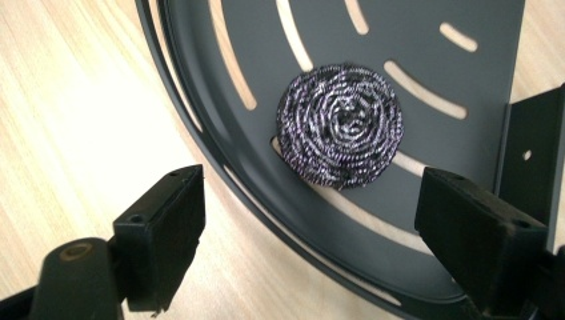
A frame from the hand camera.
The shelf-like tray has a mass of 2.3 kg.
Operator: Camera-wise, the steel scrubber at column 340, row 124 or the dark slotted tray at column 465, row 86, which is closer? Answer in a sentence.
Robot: Looking at the steel scrubber at column 340, row 124 and the dark slotted tray at column 465, row 86, what sits nearer the lens is the steel scrubber.
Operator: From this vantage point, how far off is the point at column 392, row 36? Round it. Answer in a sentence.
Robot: The scene depth at the point at column 392, row 36 is 17 centimetres.
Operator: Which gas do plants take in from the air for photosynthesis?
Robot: Carbon dioxide
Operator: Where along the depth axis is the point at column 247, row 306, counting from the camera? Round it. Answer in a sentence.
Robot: The distance between the lens and the point at column 247, row 306 is 17 centimetres.
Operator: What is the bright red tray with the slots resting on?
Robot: The slotted tray is actually black or dark grey, and it rests on a light wood-look surface.
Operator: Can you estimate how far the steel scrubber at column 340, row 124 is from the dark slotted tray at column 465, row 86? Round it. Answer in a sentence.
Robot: The 3D distance between the dark slotted tray at column 465, row 86 and the steel scrubber at column 340, row 124 comes to 10 centimetres.
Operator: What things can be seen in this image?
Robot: Metal scourer, dark slotted tray, gripper jaws, wood-look surface
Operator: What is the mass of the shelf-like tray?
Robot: The tray has a mass of 2.3 kg.
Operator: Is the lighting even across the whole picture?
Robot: No, there is a bright glare on the left side while the other areas are dimmer.
